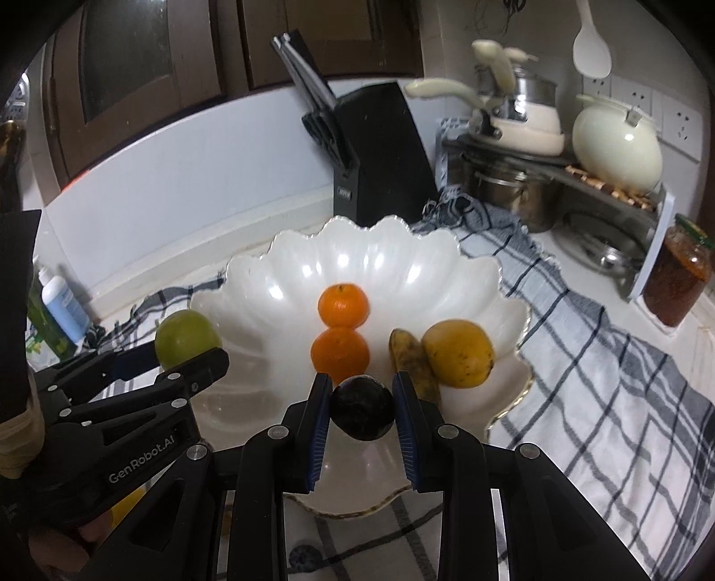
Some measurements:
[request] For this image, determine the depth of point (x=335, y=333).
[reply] Around 21.5 cm
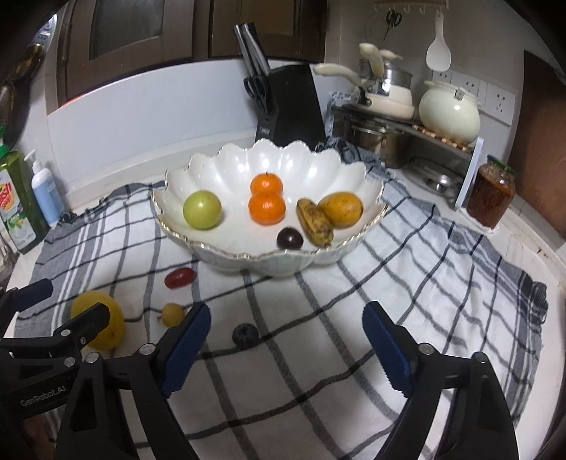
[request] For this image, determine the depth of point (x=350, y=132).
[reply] Around 48.5 cm
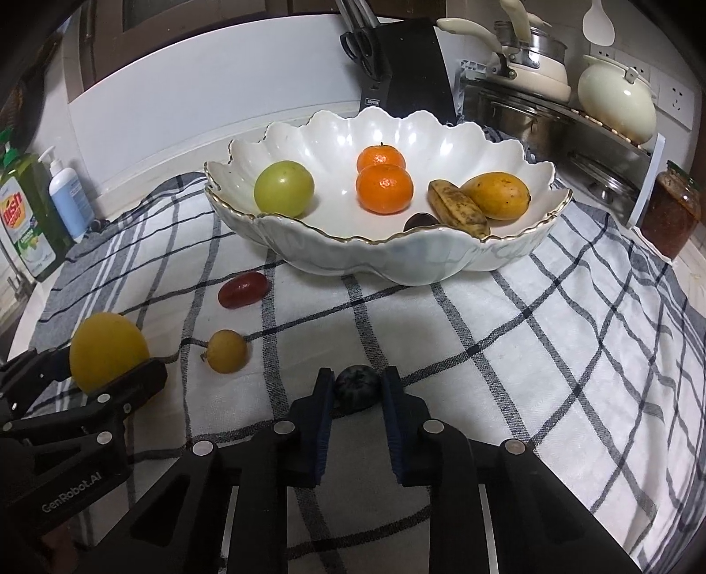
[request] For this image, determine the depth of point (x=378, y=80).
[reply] Around 31.1 cm
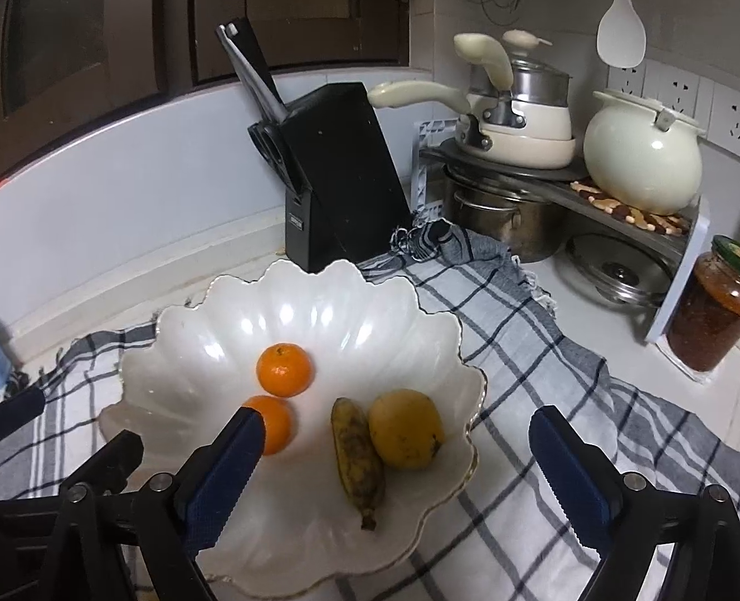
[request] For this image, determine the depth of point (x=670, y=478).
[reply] Around 17.6 cm
